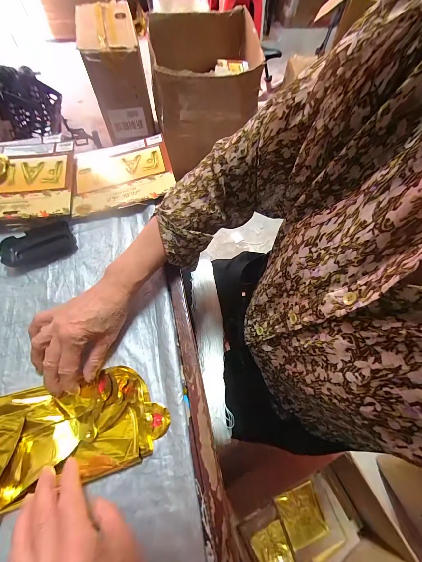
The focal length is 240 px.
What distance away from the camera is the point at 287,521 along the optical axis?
0.716m

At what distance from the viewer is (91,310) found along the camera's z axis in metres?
0.293

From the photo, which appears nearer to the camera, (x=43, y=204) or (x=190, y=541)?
(x=190, y=541)

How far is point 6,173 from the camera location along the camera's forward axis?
16.69 inches

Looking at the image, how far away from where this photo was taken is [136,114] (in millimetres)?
1334

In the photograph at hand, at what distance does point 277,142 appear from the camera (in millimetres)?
262

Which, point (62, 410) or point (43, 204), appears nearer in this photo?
point (62, 410)

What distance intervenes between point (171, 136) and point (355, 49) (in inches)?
50.18

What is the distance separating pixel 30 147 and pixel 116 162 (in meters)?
0.154

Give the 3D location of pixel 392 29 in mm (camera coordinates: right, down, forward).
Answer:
(117, -162, 155)

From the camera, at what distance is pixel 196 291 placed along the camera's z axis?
21.53 inches

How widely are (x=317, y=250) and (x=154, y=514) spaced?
0.337m

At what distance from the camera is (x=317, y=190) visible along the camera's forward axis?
0.772ft

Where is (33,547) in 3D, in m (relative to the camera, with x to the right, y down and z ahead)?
(-0.146, 0.219, 0.193)

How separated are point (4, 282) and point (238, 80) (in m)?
1.249

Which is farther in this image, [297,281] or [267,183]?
[267,183]

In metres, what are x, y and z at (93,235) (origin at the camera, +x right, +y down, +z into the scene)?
(-0.208, -0.080, 0.423)

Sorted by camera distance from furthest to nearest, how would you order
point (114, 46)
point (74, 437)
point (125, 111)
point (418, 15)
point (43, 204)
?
point (125, 111) > point (114, 46) > point (43, 204) > point (74, 437) > point (418, 15)

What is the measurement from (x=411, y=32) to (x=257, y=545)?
105.8 cm

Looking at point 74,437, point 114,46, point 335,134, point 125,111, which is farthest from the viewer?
point 125,111

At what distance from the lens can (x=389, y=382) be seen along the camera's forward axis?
0.180 m

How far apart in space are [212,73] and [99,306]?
4.217 feet

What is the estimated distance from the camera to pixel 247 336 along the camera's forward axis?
13.86 inches
